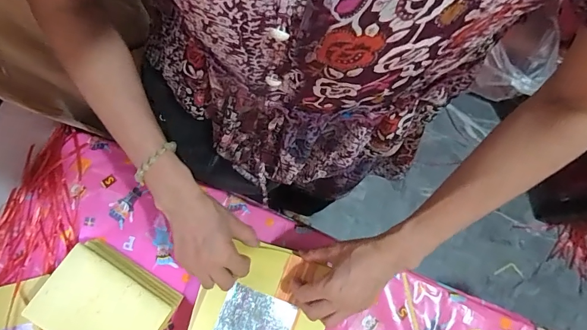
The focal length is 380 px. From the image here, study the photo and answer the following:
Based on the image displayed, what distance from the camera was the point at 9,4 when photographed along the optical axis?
36.3cm

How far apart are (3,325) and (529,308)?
1.478 m

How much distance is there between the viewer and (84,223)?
0.573 m

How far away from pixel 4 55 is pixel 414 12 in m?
0.436

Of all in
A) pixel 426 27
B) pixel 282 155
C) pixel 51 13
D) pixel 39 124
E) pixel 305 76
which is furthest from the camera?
pixel 39 124

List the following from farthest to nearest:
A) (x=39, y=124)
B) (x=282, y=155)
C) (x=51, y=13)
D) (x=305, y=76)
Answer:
(x=39, y=124) > (x=282, y=155) > (x=51, y=13) > (x=305, y=76)

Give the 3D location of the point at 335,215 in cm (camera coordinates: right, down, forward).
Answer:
(14.8, 19.0, 141.3)

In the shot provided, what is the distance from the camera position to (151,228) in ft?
1.884

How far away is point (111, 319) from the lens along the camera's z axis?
18.82 inches

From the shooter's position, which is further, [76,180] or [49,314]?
[76,180]

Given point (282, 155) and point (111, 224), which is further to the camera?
point (111, 224)

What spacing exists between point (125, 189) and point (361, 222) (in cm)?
95.3

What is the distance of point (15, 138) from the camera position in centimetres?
53.3

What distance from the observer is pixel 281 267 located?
50.1cm

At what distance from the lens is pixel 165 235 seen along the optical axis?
577 millimetres

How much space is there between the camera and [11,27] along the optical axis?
0.383m

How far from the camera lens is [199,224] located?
0.414 m

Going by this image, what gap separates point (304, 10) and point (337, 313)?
35.1 cm

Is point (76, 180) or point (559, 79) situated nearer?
point (559, 79)

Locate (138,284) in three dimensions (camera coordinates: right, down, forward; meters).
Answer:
(-0.218, 0.168, 0.506)

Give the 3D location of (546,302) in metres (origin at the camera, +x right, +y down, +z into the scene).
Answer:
(0.846, 0.468, 1.352)

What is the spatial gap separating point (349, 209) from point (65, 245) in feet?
3.312

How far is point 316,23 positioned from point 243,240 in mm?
310
